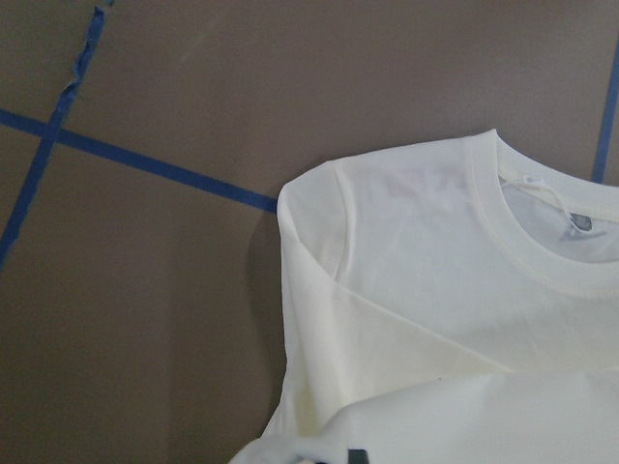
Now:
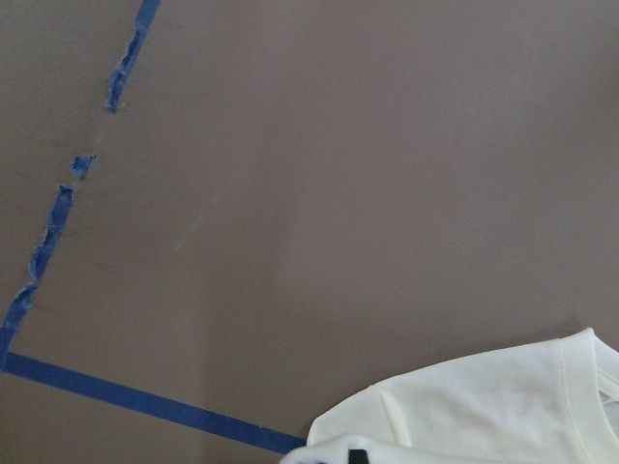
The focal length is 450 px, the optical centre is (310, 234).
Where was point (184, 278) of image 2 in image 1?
[188, 82]
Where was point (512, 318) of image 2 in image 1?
[436, 122]
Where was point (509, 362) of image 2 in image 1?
[431, 153]
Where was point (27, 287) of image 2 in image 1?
[73, 82]
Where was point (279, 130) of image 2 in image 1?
out of view
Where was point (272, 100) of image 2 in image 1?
out of view
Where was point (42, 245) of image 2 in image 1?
[82, 53]
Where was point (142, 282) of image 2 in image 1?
[157, 83]
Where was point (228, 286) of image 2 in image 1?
[221, 89]
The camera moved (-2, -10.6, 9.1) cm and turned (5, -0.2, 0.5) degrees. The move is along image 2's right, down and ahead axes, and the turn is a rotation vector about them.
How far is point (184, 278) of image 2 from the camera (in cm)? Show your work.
Same point in image 1: (188, 82)
Lens distortion: small
Without the rotation = (188, 82) rotated by (-5, 0.2, -0.5) degrees = (192, 126)
Disparity in y = 126 - 278 = -152 px
Pixels from centre = 126 - 234 = -108 px
Depth = (focal length * move down - pixels from centre * move ahead) / disparity = (450 * (-10.6) - (-108) * 9.1) / (-152) = (-4770 - (-982.8)) / (-152) = -3787.2 / (-152) = 24.9 cm
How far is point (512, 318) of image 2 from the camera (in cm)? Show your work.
Same point in image 1: (436, 122)
Lens distortion: small
Without the rotation = (436, 122) rotated by (-5, 0.2, -0.5) degrees = (435, 162)
Disparity in y = 162 - 318 = -156 px
Pixels from centre = 162 - 234 = -72 px
Depth = (focal length * move down - pixels from centre * move ahead) / disparity = (450 * (-10.6) - (-72) * 9.1) / (-156) = (-4770 - (-655.2)) / (-156) = -4114.8 / (-156) = 26.4 cm
